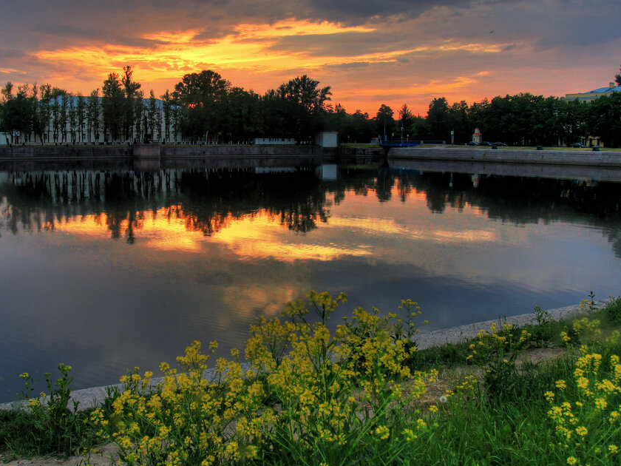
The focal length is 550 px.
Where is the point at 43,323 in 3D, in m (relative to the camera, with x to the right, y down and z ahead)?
(-5.03, 1.71, 10.29)

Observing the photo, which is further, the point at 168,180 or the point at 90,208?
the point at 168,180

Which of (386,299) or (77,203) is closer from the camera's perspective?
(386,299)

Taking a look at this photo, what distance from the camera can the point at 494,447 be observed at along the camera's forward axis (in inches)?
161

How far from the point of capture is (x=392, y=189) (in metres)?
40.0

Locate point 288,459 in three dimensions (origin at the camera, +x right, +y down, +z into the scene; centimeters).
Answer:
(-14, 138, 341)

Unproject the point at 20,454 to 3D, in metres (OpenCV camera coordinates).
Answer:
(-2.57, 1.96, 4.85)

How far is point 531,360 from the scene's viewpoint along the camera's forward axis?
6929mm

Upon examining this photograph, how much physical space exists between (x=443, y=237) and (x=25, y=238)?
48.5 ft

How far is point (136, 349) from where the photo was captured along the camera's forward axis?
9.09 meters

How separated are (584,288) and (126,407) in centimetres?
1180

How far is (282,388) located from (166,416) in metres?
0.88

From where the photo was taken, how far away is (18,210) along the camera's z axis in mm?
26160

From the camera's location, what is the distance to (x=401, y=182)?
46.9 metres

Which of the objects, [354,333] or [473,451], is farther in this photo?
[354,333]

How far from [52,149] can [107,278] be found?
229 feet

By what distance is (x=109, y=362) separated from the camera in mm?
8597

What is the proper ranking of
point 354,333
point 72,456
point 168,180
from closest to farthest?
point 72,456 → point 354,333 → point 168,180

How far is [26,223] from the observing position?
22.2m

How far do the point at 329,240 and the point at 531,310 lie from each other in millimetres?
8654

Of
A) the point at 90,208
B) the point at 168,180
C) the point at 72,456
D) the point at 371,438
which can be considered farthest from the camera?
the point at 168,180

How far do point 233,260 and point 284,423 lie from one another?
39.9ft

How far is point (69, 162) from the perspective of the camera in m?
70.6
